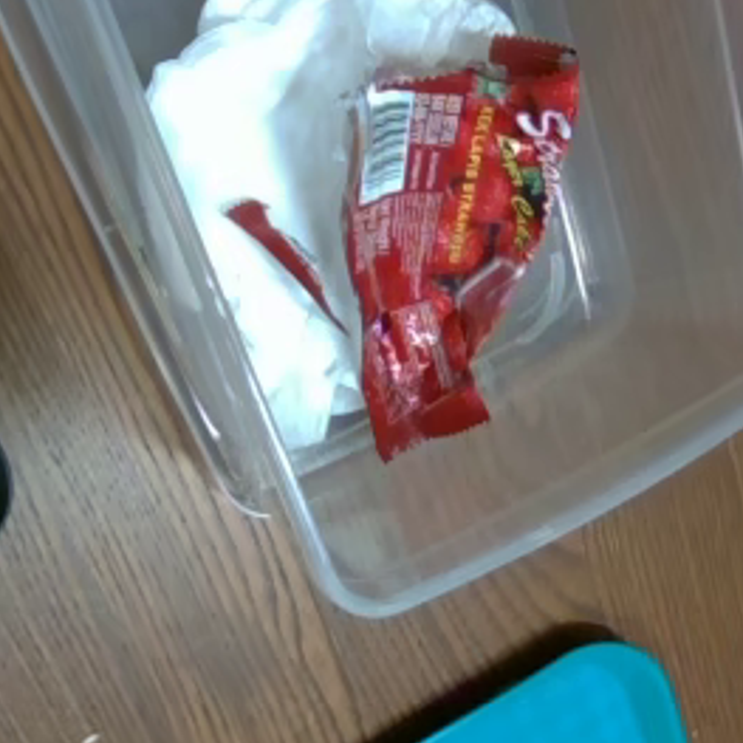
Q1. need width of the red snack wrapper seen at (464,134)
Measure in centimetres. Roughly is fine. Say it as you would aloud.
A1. six centimetres

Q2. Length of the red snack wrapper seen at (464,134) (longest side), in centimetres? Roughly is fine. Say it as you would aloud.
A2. eleven centimetres

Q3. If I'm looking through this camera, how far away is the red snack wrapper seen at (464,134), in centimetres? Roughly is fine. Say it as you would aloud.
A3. twenty-seven centimetres

